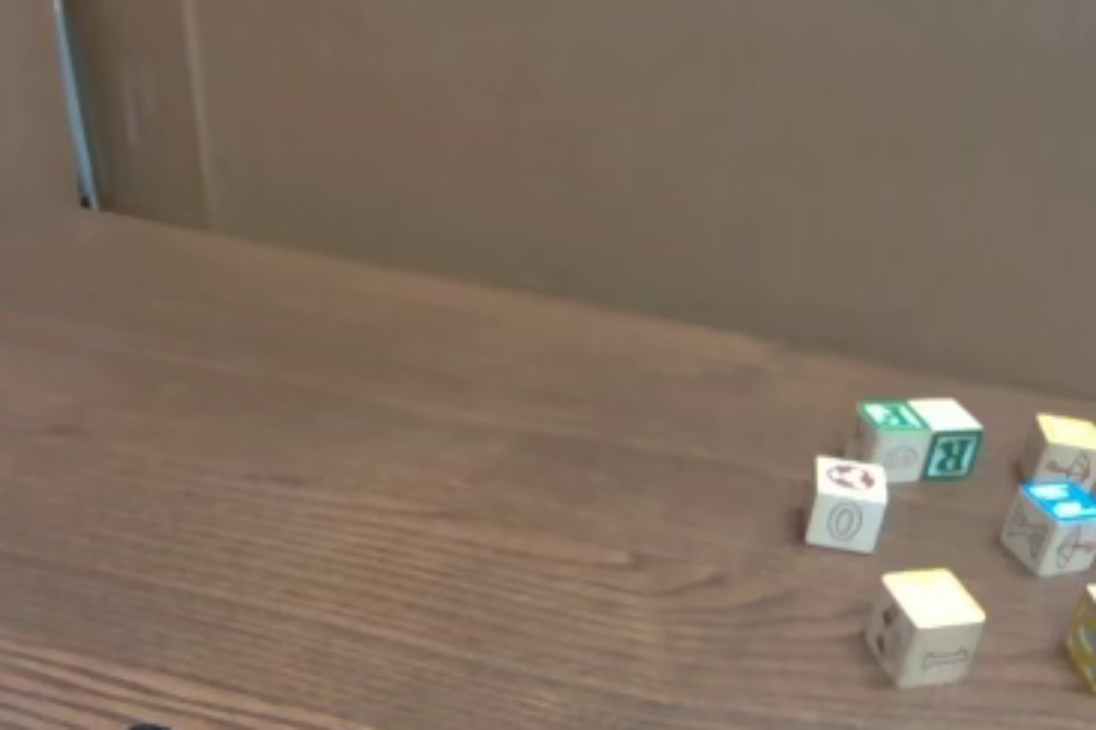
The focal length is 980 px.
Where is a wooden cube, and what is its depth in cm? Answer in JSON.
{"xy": [926, 620], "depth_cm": 34.7}
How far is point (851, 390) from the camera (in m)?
0.58
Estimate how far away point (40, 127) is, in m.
0.69
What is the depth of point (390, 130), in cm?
65.1
